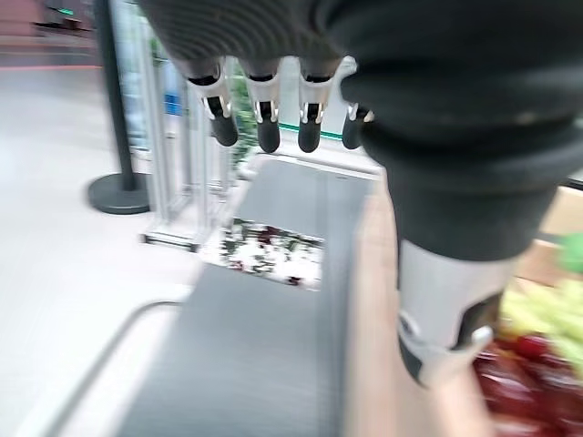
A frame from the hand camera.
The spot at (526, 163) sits 4.9 cm from the camera.
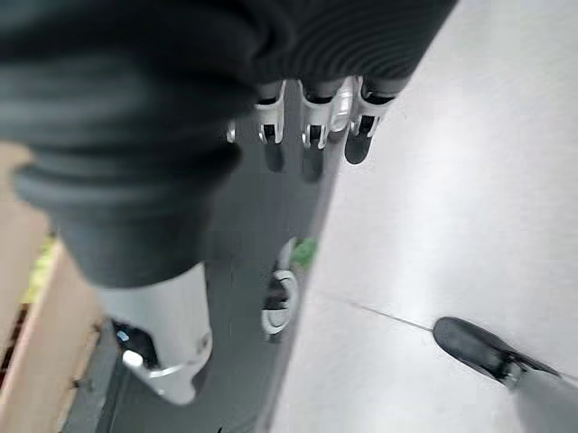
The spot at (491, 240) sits 50.0 cm from the camera.
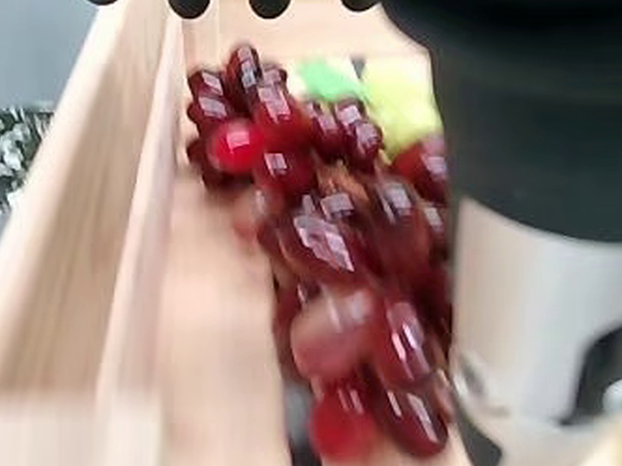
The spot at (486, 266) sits 7.7 cm from the camera.
